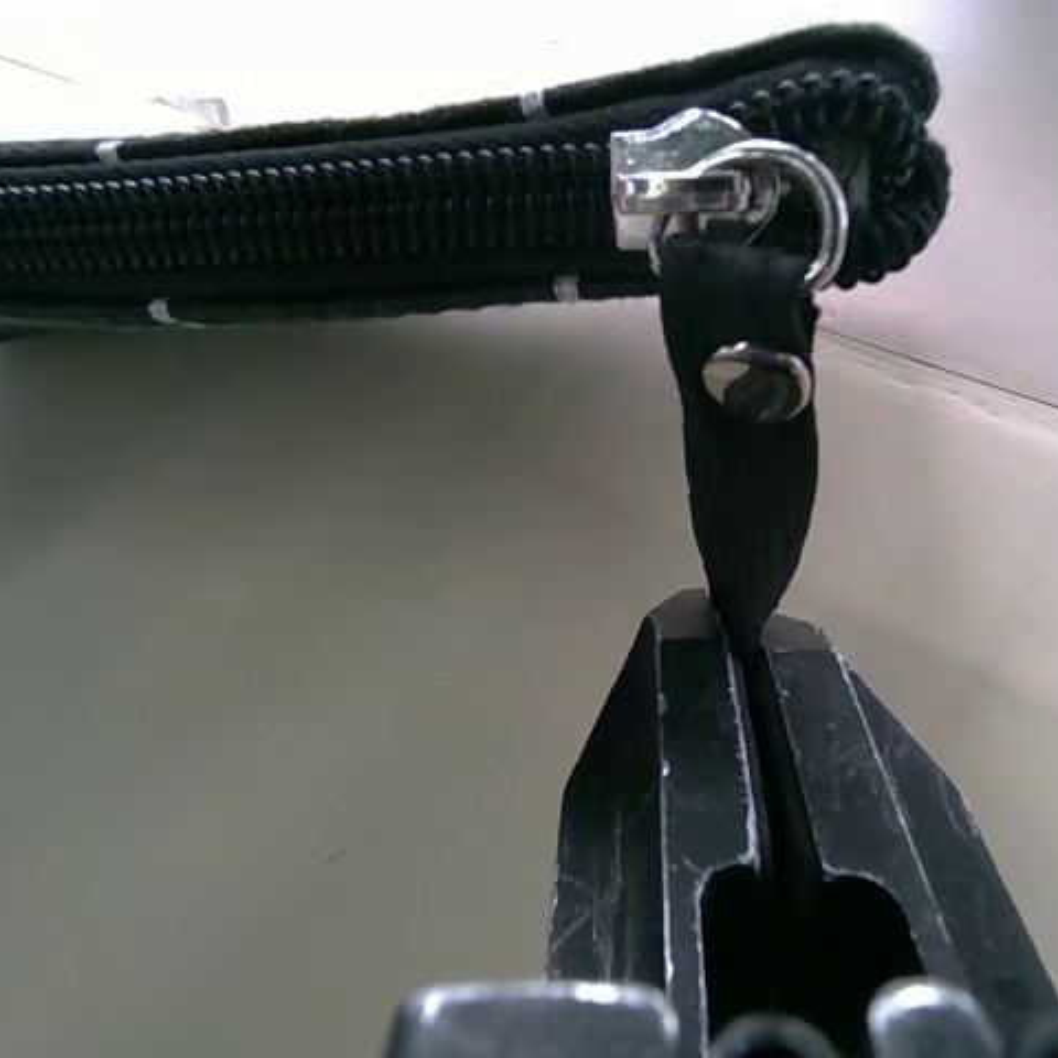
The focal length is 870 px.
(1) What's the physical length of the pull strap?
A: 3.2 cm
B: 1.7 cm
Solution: A: 3.2 cm
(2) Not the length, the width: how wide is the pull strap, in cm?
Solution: 1.2 cm
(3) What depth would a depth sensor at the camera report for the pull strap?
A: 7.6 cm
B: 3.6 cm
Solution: A: 7.6 cm
